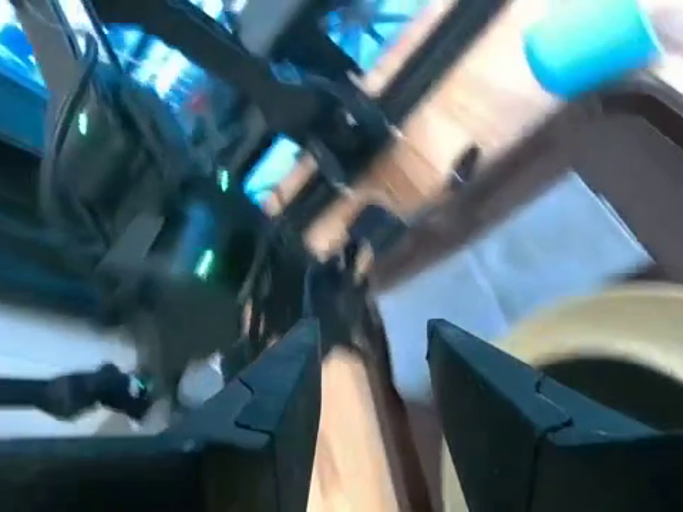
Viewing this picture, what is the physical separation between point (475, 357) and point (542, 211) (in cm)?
38.3

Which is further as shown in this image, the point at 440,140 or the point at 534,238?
the point at 440,140

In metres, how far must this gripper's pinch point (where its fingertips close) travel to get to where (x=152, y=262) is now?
0.163

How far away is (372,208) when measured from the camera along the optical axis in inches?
13.72

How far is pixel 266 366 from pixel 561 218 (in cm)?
39.3

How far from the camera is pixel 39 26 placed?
12.01 inches

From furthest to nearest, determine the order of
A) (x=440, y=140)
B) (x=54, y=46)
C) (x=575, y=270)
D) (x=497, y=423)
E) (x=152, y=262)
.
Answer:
(x=440, y=140) > (x=575, y=270) > (x=54, y=46) > (x=152, y=262) > (x=497, y=423)

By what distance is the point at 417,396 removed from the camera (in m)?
0.439

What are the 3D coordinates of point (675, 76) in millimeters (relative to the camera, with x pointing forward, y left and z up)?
(390, -282, 152)

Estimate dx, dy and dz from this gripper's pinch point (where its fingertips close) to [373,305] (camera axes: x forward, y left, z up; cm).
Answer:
(42.0, -2.7, -3.7)

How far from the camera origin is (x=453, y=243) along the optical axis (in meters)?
0.484

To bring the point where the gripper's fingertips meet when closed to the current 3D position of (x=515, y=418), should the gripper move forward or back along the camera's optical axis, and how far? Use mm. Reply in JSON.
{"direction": "back", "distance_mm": 44}

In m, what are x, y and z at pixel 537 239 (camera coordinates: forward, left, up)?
(0.418, -0.176, 0.015)

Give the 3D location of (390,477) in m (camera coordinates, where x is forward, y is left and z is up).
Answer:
(0.430, -0.046, -0.207)

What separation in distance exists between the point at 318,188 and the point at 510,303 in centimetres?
37.2

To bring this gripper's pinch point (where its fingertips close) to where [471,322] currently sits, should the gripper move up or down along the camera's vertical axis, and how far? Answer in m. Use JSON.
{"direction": "down", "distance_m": 0.042}

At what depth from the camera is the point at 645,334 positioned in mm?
306

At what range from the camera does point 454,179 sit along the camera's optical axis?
1.712 ft

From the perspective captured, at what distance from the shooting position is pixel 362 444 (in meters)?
0.470

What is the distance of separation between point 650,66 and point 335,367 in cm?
43.2

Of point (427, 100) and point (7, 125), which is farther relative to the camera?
point (7, 125)

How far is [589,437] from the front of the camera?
2.21 inches

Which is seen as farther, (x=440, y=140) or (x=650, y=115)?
(x=440, y=140)

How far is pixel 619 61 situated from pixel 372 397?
383mm

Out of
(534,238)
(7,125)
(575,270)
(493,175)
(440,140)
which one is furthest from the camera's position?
(7,125)

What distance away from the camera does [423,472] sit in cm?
40.4

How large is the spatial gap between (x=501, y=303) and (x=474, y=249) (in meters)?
0.070
